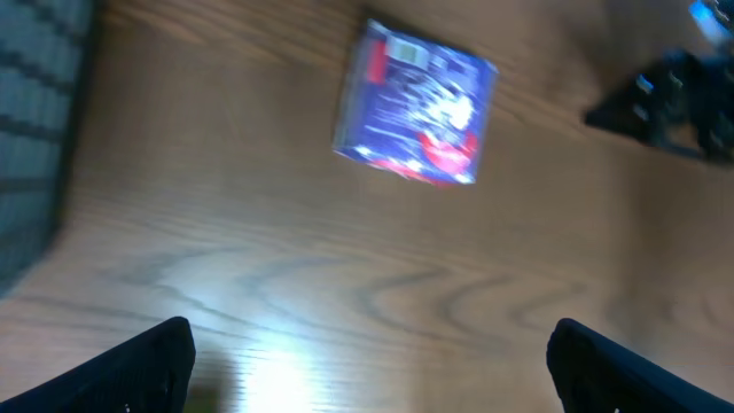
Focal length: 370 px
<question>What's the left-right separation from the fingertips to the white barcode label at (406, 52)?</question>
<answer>3.3 cm to the right.</answer>
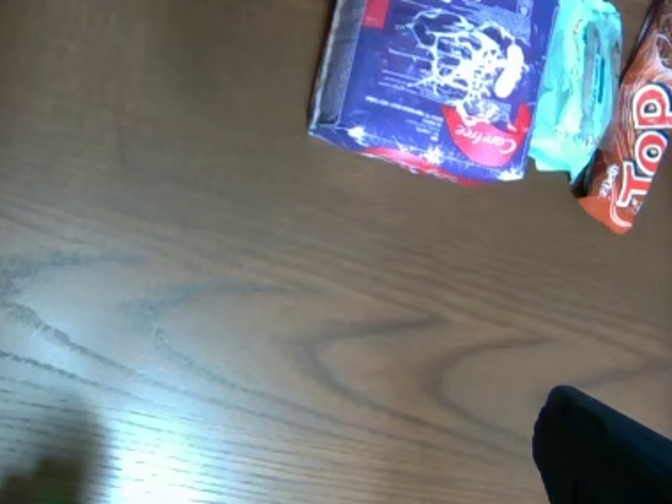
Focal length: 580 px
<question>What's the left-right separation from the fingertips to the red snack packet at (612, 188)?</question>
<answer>24.6 cm to the right.</answer>
